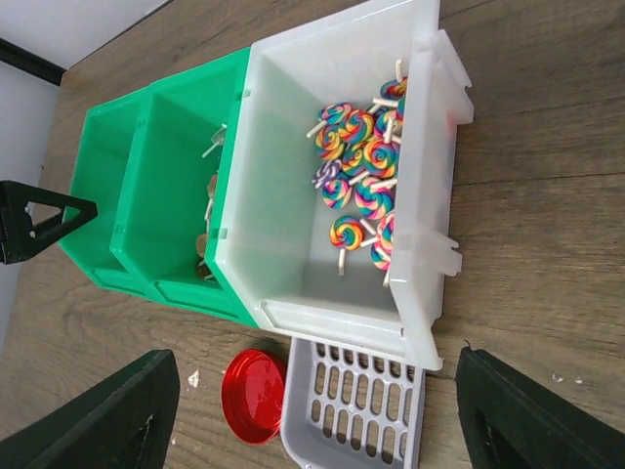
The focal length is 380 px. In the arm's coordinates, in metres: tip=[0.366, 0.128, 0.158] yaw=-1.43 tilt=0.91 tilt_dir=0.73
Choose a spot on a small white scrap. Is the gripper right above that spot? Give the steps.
Small white scrap: at (193, 380)
Spot straight below the gripper: (469, 355)
Error right in the picture: about -0.236 m
Error up in the picture: about -0.027 m
Picture right, in the arm's axes = (cos(yaw), sin(yaw)) = (cos(-1.43), sin(-1.43)) = (0.140, -0.990)
Picture up, in the arm's axes = (-sin(yaw), cos(yaw)) = (0.990, 0.140)
Move = error right * picture right + error up * picture up = -0.236 * (0.140, -0.990) + (-0.027) * (0.990, 0.140) = (-0.060, 0.230) m
New position = tip + move = (0.366, 0.128) + (-0.060, 0.230) = (0.306, 0.358) m
Length of the move = sqrt((-0.060)^2 + 0.230^2) = 0.238 m
Lined up (within 0.02 m)? 0.238 >= 0.02, so no
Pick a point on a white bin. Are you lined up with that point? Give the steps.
White bin: at (276, 254)
Spot straight below the gripper: (469, 355)
Error right in the picture: about -0.106 m
Error up in the picture: about 0.064 m
Picture right, in the arm's axes = (cos(yaw), sin(yaw)) = (cos(-1.43), sin(-1.43)) = (0.140, -0.990)
Picture up, in the arm's axes = (-sin(yaw), cos(yaw)) = (0.990, 0.140)
Move = error right * picture right + error up * picture up = -0.106 * (0.140, -0.990) + 0.064 * (0.990, 0.140) = (0.049, 0.114) m
New position = tip + move = (0.366, 0.128) + (0.049, 0.114) = (0.415, 0.242) m
Length of the move = sqrt(0.049^2 + 0.114^2) = 0.124 m
Lined up (within 0.02 m)? 0.124 >= 0.02, so no
